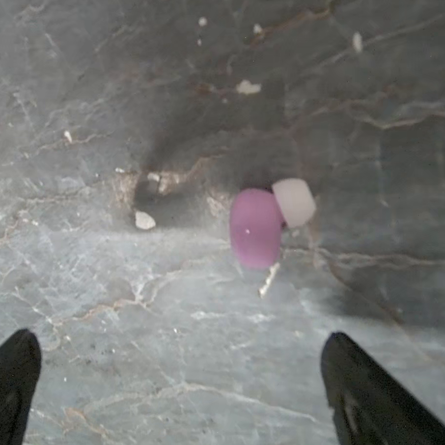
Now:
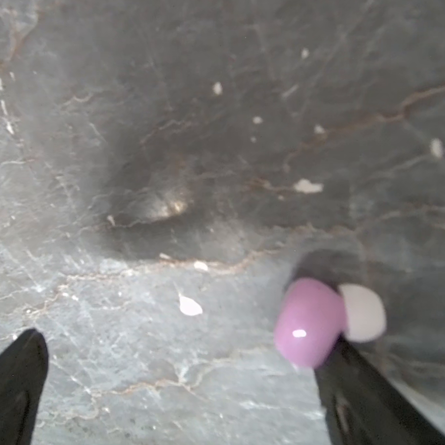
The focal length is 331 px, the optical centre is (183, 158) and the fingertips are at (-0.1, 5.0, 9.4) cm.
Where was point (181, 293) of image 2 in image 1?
[136, 207]
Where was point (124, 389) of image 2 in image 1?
[84, 314]
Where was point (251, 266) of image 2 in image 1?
[199, 173]
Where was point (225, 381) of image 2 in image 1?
[178, 294]
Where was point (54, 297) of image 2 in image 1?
[14, 224]
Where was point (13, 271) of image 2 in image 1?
out of view
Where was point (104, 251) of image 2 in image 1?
[62, 170]
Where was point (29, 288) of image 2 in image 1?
out of view
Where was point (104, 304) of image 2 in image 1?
[63, 227]
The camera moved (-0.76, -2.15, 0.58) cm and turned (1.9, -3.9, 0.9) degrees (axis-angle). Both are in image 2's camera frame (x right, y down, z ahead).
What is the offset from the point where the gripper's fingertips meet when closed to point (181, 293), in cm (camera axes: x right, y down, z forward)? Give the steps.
Same point in image 1: (136, 207)
Lens distortion: small
Corrected for the turn = (136, 207) rotated by (-1.9, 3.9, -0.9) degrees = (159, 218)
Parallax in y = 218 − 293 = -75 px
Pixels from centre = 218 − 158 = 60 px
Depth = (focal length × move down − pixels from centre × move ahead) ÷ parallax = (331 × (-2.15) − 60 × 0.58) ÷ (-75) = (-711.65 − 34.8) ÷ (-75) = -746.45 ÷ (-75) = 10.0 cm
Right of the camera ≈ 0.0 cm
Down from the camera ≈ 3.8 cm
Offset = (right, down, depth) − fingertips = (0.0, 3.8, 10.0) − (-0.1, 5.0, 9.4) = (0.1, -1.2, 0.6) cm
Is that point where the fingertips would close? maybe
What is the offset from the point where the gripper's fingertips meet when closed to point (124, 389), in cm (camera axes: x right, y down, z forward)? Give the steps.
Same point in image 1: (84, 314)
Lens distortion: small
Corrected for the turn = (84, 314) rotated by (-1.9, 3.9, -0.9) degrees = (109, 326)
Parallax in y = 326 − 389 = -63 px
Pixels from centre = 326 − 158 = 168 px
Depth = (focal length × move down − pixels from centre × move ahead) ÷ parallax = (331 × (-2.15) − 168 × 0.58) ÷ (-63) = (-711.65 − 97.44) ÷ (-63) = -809.09 ÷ (-63) = 12.8 cm
Right of the camera ≈ -2.3 cm
Down from the camera ≈ 8.4 cm
Offset = (right, down, depth) − fingertips = (-2.3, 8.4, 12.8) − (-0.1, 5.0, 9.4) = (-2.2, 3.4, 3.4) cm
Is that point where the fingertips would close? no
